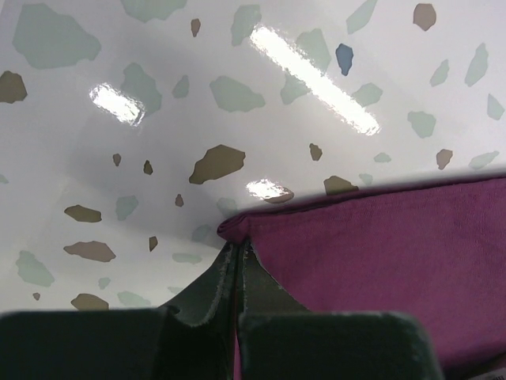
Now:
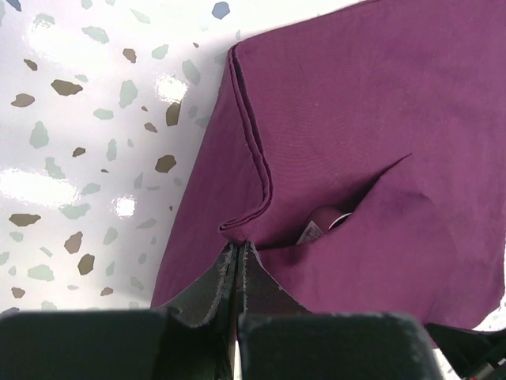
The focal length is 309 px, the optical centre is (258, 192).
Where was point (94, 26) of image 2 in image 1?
[427, 113]
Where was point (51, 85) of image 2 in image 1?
[325, 182]
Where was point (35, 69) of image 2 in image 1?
[317, 159]
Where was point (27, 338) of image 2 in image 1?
on the gripper
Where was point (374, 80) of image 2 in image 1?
out of view
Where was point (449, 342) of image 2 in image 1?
out of view
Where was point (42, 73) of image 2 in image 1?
[323, 165]
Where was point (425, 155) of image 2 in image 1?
out of view
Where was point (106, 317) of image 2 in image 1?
on the gripper
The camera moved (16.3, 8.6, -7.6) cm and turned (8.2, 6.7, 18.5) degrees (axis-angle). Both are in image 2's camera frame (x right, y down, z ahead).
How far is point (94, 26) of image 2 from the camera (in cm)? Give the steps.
Match in image 1: (427, 113)
Lens distortion: small
Corrected for the turn = (427, 113) rotated by (-8.2, -6.7, -18.5) degrees = (355, 121)
Shift in x = 355 − 94 = 261 px
Pixels from centre = 355 − 258 = 97 px
Depth = (focal length × move right − pixels from centre × move ahead) / shift = (309 × 16.3 − 97 × (-7.6)) / 261 = (5036.7 − (-737.2)) / 261 = 5773.9 / 261 = 22.1 cm
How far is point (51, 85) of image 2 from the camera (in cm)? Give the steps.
Match in image 1: (325, 182)
Lens distortion: small
Corrected for the turn = (325, 182) rotated by (-8.2, -6.7, -18.5) degrees = (289, 211)
Shift in x = 289 − 51 = 238 px
Pixels from centre = 289 − 258 = 31 px
Depth = (focal length × move right − pixels from centre × move ahead) / shift = (309 × 16.3 − 31 × (-7.6)) / 238 = (5036.7 − (-235.6)) / 238 = 5272.3 / 238 = 22.2 cm
